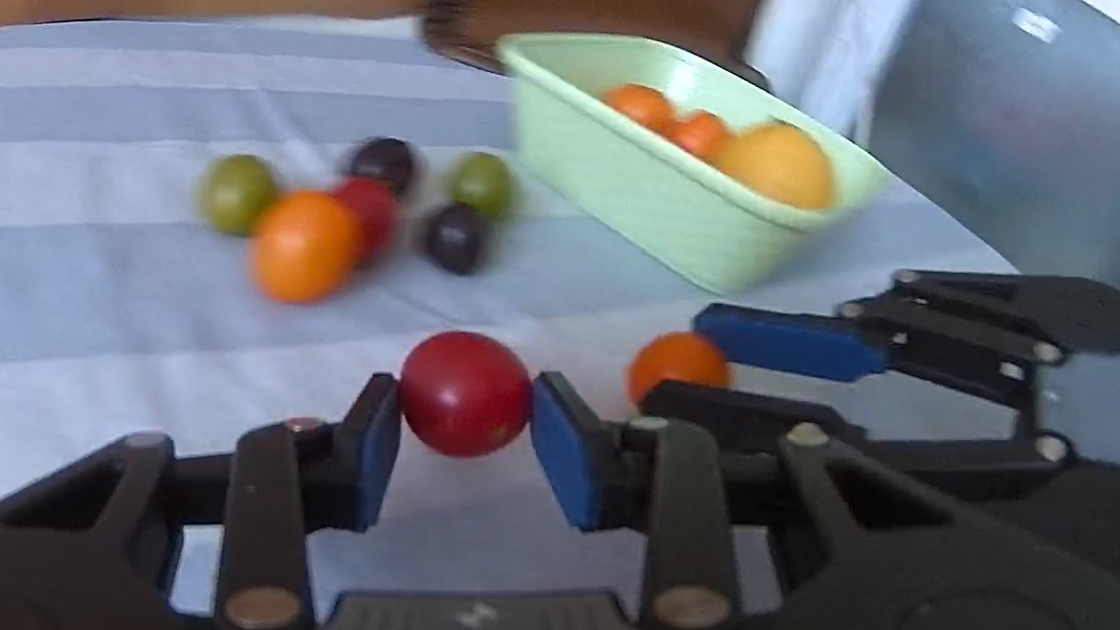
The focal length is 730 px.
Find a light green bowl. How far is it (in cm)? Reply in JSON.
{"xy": [714, 231], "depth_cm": 27.3}
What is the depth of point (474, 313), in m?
0.239
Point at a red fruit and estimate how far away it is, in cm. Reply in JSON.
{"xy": [374, 204], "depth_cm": 23.5}
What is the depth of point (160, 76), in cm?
33.5
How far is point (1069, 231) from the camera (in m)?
0.498
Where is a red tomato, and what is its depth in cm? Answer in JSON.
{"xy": [460, 385], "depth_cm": 14.7}
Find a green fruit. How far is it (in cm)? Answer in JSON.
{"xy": [239, 187], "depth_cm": 22.7}
